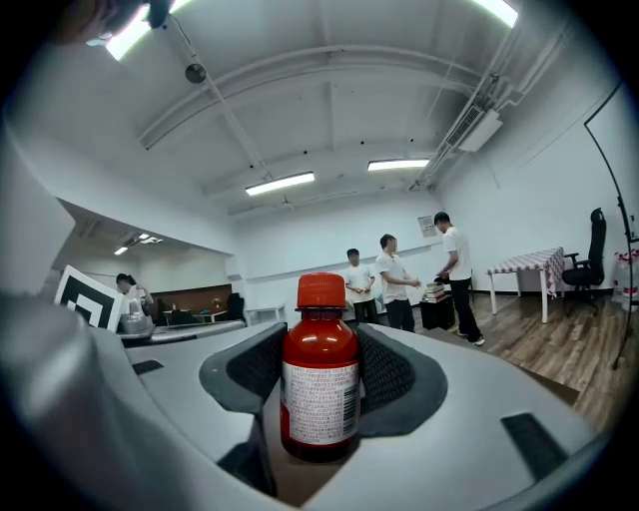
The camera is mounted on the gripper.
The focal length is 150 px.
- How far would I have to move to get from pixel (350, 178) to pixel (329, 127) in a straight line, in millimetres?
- 1620 millimetres
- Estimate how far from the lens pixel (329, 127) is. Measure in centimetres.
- 226.7 centimetres
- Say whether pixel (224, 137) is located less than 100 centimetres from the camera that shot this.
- nope
